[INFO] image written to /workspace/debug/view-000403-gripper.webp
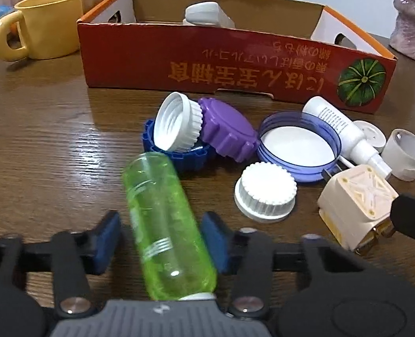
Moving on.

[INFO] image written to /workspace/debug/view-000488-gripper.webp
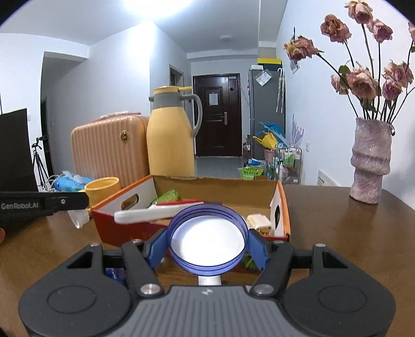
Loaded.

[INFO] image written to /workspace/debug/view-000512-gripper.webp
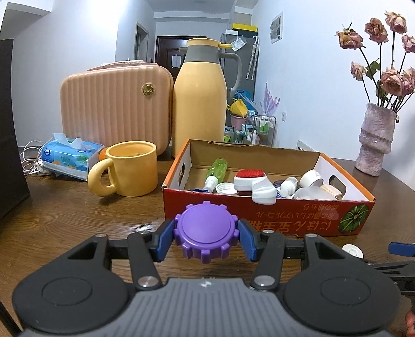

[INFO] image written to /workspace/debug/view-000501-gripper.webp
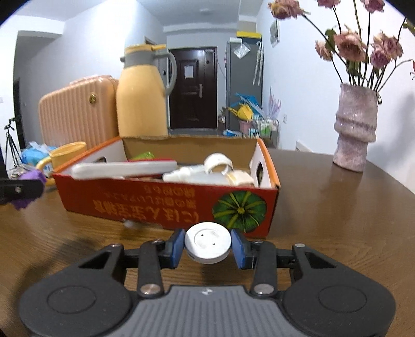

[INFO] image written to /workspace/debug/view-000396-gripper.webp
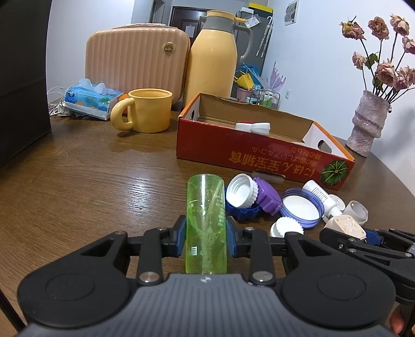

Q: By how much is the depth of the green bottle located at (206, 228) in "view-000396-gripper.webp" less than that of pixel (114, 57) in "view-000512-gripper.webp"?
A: 1979 mm
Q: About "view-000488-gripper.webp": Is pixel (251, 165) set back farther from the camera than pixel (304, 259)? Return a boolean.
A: true
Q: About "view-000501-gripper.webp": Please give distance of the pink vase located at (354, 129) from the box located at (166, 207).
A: about 490 mm
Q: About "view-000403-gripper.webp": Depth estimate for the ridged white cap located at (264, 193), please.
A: about 178 mm
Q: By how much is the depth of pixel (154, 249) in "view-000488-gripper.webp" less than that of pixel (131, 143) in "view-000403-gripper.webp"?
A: 121 mm
